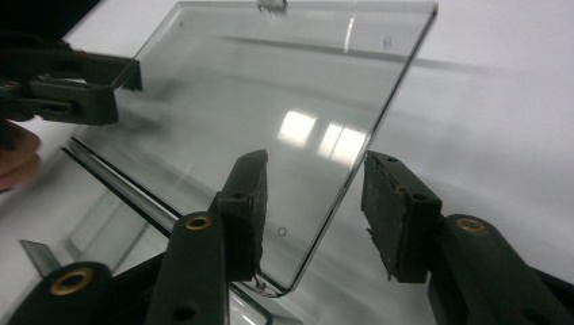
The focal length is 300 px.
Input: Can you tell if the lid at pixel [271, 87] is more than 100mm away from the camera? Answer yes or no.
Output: yes
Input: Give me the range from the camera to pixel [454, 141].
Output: 14cm
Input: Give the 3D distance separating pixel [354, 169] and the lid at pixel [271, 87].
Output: 9cm
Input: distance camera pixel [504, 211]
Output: 12cm
